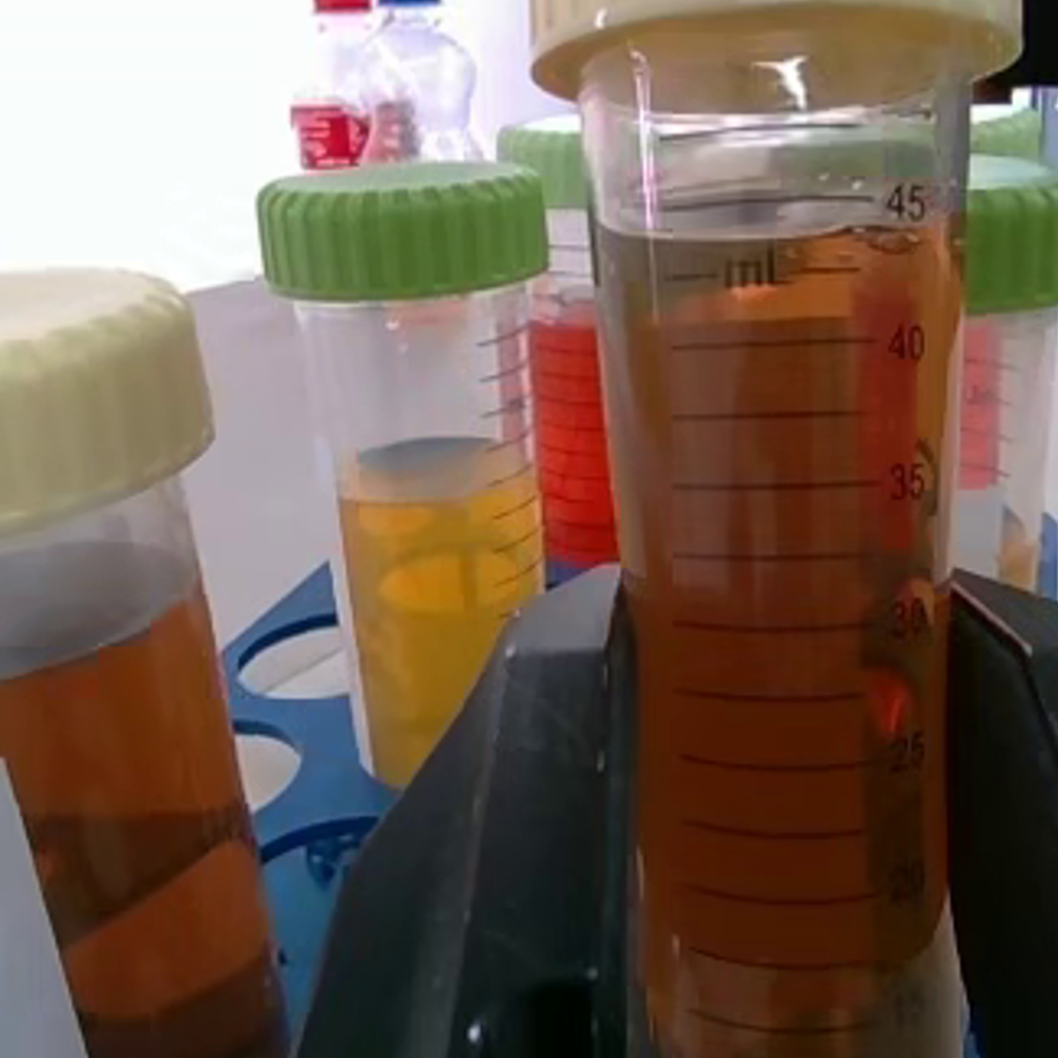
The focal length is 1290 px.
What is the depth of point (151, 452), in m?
0.103
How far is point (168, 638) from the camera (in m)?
0.108
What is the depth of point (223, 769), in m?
0.118
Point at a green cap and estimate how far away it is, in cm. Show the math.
Position in the image: (406, 230)
Edge pixels: (263, 238), (543, 224)
Size in the image = √((543 − 263)² + (238 − 224)²) = 280 px
True size ≈ 3.4 cm
Distance from the camera = focal length × true size / size in the image = 1290 × 3.4 / 280 = 15.7 cm
